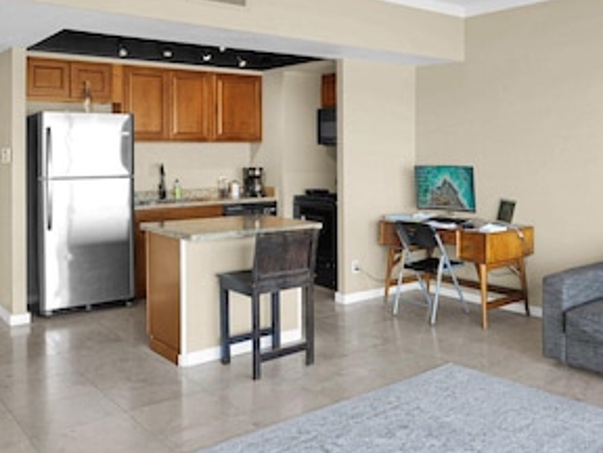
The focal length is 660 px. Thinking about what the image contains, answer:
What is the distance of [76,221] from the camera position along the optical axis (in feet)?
19.8

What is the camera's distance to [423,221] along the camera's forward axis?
17.9 ft

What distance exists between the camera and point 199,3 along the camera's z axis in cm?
422

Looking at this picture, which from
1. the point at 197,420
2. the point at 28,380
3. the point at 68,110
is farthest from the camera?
the point at 68,110

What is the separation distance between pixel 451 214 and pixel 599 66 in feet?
6.35

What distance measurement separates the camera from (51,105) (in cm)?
641

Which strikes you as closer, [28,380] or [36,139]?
[28,380]

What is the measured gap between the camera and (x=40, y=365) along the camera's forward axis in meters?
4.71

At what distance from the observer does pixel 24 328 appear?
225 inches

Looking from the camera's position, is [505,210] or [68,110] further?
[68,110]

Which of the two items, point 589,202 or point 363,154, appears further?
point 363,154

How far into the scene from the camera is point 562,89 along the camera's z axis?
4802 millimetres

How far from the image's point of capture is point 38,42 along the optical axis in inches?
220

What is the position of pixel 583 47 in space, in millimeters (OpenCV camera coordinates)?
(2122, -1353, 4606)

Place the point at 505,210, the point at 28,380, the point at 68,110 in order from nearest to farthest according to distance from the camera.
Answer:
1. the point at 28,380
2. the point at 505,210
3. the point at 68,110

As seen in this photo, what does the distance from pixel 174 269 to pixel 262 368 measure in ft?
2.77

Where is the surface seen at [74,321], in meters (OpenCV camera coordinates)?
(-1.75, 0.73, 5.87)

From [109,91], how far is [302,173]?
6.48ft

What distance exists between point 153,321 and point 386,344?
1.61 meters

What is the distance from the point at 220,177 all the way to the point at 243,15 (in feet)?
10.5

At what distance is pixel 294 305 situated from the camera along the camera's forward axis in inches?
191

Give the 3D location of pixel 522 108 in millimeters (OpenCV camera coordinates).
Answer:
(1816, -972, 5151)

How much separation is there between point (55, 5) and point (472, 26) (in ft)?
11.0
